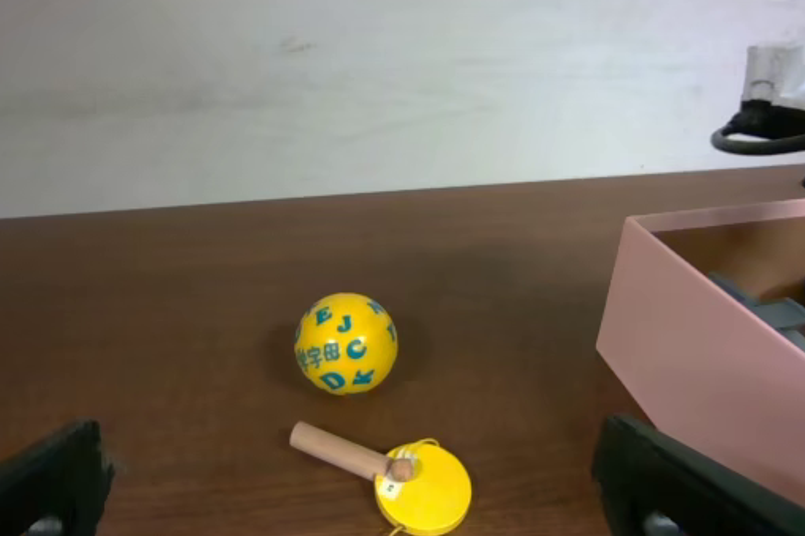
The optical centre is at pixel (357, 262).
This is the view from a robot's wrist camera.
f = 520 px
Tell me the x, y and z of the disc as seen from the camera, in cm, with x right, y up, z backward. (3.4, -12.1, -25.6)
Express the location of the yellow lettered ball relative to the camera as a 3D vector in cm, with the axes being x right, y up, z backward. (-0.6, -4.4, -30.2)
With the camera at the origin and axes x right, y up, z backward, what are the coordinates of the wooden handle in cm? (0.6, -10.8, -27.5)
